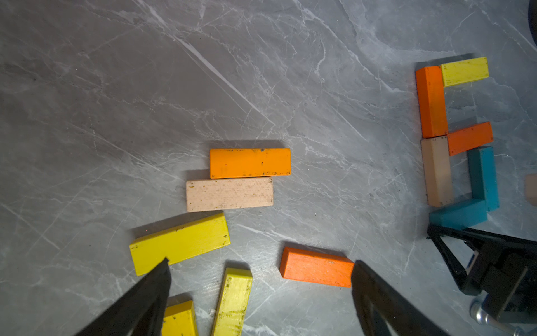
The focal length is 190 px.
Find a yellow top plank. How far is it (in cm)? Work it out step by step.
Pixel: (187, 240)
Opposite edges: (174, 227), (185, 259)
Apparent size = sqrt((185 - 174)^2 + (259 - 227)^2) = 34 px
True size: about 3.2 cm
Depth = focal length * true size / apparent size = 190 * 3.2 / 34 = 17.9 cm
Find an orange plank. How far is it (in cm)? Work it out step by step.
Pixel: (472, 137)
Opposite edges: (466, 128), (472, 148)
Apparent size = sqrt((472 - 466)^2 + (148 - 128)^2) = 21 px
True size: about 2.9 cm
Depth = focal length * true size / apparent size = 190 * 2.9 / 21 = 26.2 cm
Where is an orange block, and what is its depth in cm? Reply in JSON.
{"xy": [306, 266], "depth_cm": 21.3}
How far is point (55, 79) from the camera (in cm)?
17.1
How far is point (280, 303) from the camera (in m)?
0.222
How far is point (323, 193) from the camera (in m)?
0.231
